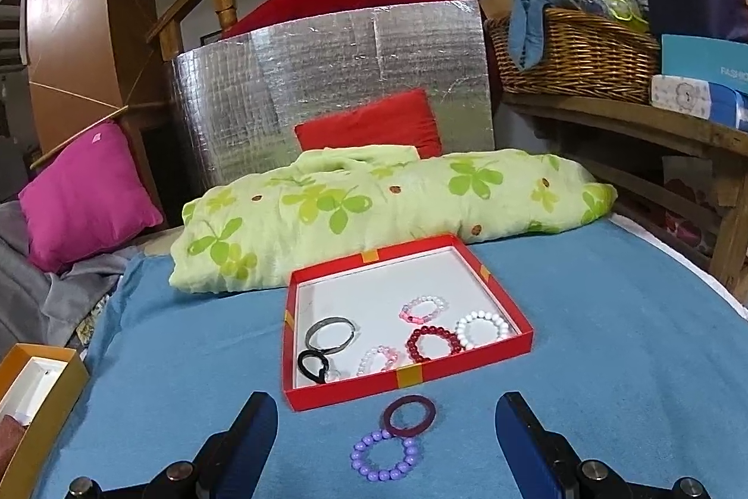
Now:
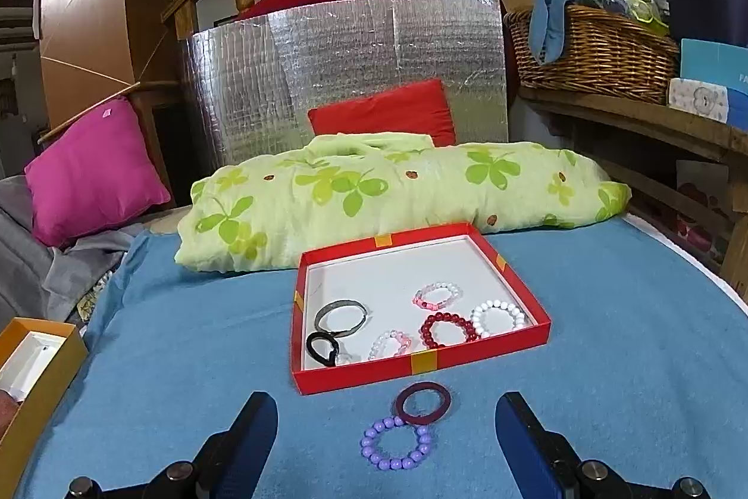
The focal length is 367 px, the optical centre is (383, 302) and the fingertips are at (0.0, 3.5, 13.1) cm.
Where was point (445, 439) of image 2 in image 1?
[431, 450]
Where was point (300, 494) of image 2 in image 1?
out of view
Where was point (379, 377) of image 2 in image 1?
[367, 392]
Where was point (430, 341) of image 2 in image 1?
[416, 355]
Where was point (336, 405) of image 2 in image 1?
[326, 420]
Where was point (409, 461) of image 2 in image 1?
[397, 472]
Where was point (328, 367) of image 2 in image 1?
[318, 384]
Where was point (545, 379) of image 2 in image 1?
[531, 387]
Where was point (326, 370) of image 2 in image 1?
[317, 387]
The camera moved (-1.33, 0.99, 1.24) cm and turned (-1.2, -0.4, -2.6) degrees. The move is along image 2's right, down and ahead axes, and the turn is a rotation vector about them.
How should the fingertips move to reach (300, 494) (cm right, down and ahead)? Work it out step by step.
Match in image 1: out of view, so can't triangulate
Estimated depth ≈ 26.2 cm
Right of the camera ≈ -6.7 cm
Down from the camera ≈ 15.5 cm
Offset = (right, down, depth) − fingertips = (-6.7, 15.5, 26.2) − (0.0, 3.5, 13.1) = (-6.7, 12.0, 13.1) cm
Would closing now pinch that exact spot? no
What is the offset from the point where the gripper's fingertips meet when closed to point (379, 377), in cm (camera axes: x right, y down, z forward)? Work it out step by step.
Match in image 1: (367, 392)
Lens distortion: too large to triangulate
Estimated depth ≈ 35.1 cm
Right of the camera ≈ -0.3 cm
Down from the camera ≈ 7.3 cm
Offset = (right, down, depth) − fingertips = (-0.3, 7.3, 35.1) − (0.0, 3.5, 13.1) = (-0.3, 3.8, 22.0) cm
Would closing now pinch that exact spot? no
